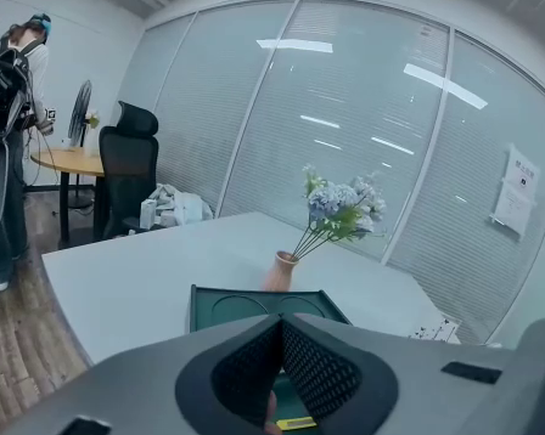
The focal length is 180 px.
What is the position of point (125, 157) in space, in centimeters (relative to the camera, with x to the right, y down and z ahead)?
(-84.2, -34.5, 88.3)

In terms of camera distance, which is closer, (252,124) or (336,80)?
(336,80)

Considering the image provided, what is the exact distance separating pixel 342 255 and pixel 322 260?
0.637ft

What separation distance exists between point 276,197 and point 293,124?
45.7cm

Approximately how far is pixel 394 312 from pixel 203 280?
56.2 cm

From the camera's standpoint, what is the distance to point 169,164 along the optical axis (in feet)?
4.822

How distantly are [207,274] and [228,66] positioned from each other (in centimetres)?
150.3

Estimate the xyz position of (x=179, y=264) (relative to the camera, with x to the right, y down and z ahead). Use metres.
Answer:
(-0.219, 0.109, 0.402)

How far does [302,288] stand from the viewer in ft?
1.551

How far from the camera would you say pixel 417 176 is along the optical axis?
0.808 meters

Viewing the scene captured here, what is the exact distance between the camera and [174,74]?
1.377 metres

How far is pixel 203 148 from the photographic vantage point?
130.5 cm

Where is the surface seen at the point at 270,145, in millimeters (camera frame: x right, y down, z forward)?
(-14, -451, 1099)

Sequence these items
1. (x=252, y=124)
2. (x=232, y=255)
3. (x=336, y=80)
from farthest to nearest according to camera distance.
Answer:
(x=252, y=124) > (x=336, y=80) > (x=232, y=255)

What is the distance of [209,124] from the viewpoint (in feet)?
4.147

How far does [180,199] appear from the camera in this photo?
1142mm

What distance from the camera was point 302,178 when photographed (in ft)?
3.439

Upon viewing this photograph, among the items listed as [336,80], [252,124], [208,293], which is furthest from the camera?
[252,124]

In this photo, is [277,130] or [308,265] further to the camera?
[277,130]

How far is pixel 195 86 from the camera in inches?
50.88

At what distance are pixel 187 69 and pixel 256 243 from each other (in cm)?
170.3

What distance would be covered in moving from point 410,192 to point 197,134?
1.499 meters

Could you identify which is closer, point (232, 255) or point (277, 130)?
point (232, 255)
